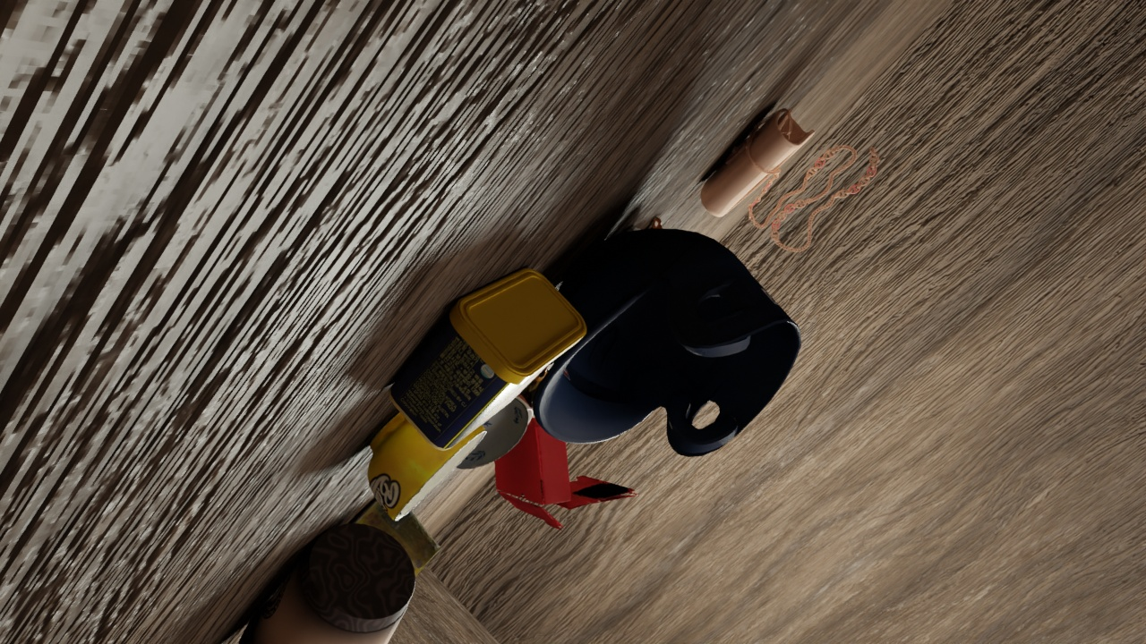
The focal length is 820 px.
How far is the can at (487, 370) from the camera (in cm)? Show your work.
Edges: (408, 420), (556, 288)
Physical size: about 15.8 cm
Apparent size = sqrt((556 - 408)^2 + (420 - 288)^2) = 198 px
Distance = focal length * physical size / apparent size = 820 * 15.8 / 198 = 65.4 cm
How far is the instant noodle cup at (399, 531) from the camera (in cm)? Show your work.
Edges: (368, 505), (432, 558)
Physical size: about 11.2 cm
Apparent size = sqrt((432 - 368)^2 + (558 - 505)^2) = 83 px
Distance = focal length * physical size / apparent size = 820 * 11.2 / 83 = 110.7 cm
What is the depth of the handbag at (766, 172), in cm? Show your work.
Edges: (875, 148), (780, 249)
Physical size: about 19.3 cm
Apparent size = sqrt((875 - 780)^2 + (249 - 148)^2) = 139 px
Distance = focal length * physical size / apparent size = 820 * 19.3 / 139 = 113.9 cm
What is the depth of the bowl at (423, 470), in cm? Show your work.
Edges: (482, 427), (390, 518)
Physical size: about 12.0 cm
Apparent size = sqrt((482 - 390)^2 + (518 - 427)^2) = 129 px
Distance = focal length * physical size / apparent size = 820 * 12.0 / 129 = 76.3 cm
